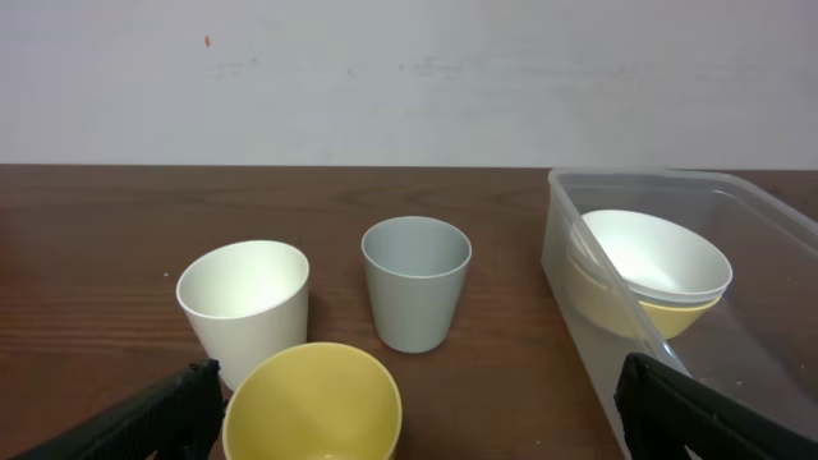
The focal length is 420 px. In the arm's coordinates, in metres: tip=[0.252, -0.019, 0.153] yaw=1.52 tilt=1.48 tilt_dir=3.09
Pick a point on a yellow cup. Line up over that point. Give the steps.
Yellow cup: pixel (313, 408)
Spot straight below the gripper: below the image
Error right in the image ~ -0.045 m
Error up in the image ~ 0.080 m
Image right, in the arm's axes = (cos(yaw), sin(yaw)) = (cos(1.52), sin(1.52)) = (0.051, 0.999)
Image up, in the arm's axes = (-sin(yaw), cos(yaw)) = (-0.999, 0.051)
Move = error right * image right + error up * image up = -0.045 * (0.051, 0.999) + 0.080 * (-0.999, 0.051) = (-0.082, -0.041) m
Target = tip + move = (0.252, -0.019) + (-0.082, -0.041) = (0.170, -0.060) m
Distance to move = sqrt((-0.082)**2 + (-0.041)**2) = 0.092 m
Lined up before moving (within 0.02 m)? 0.092 >= 0.02, so no
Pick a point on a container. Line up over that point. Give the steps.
Container: pixel (745, 350)
Spot straight below the gripper: below the image
Error right in the image ~ 0.277 m
Error up in the image ~ 0.169 m
Image right, in the arm's axes = (cos(yaw), sin(yaw)) = (cos(1.52), sin(1.52)) = (0.051, 0.999)
Image up, in the arm's axes = (-sin(yaw), cos(yaw)) = (-0.999, 0.051)
Move = error right * image right + error up * image up = 0.277 * (0.051, 0.999) + 0.169 * (-0.999, 0.051) = (-0.155, 0.285) m
Target = tip + move = (0.252, -0.019) + (-0.155, 0.285) = (0.097, 0.266) m
Distance to move = sqrt((-0.155)**2 + 0.285**2) = 0.324 m
Lined up before moving (within 0.02 m)? 0.324 >= 0.02, so no
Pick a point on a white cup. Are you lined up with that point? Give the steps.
White cup: pixel (243, 286)
Spot straight below the gripper: below the image
Error right in the image ~ -0.113 m
Error up in the image ~ 0.165 m
Image right, in the arm's axes = (cos(yaw), sin(yaw)) = (cos(1.52), sin(1.52)) = (0.051, 0.999)
Image up, in the arm's axes = (-sin(yaw), cos(yaw)) = (-0.999, 0.051)
Move = error right * image right + error up * image up = -0.113 * (0.051, 0.999) + 0.165 * (-0.999, 0.051) = (-0.171, -0.104) m
Target = tip + move = (0.252, -0.019) + (-0.171, -0.104) = (0.081, -0.123) m
Distance to move = sqrt((-0.171)**2 + (-0.104)**2) = 0.200 m
Lined up (within 0.02 m)? 0.200 >= 0.02, so no
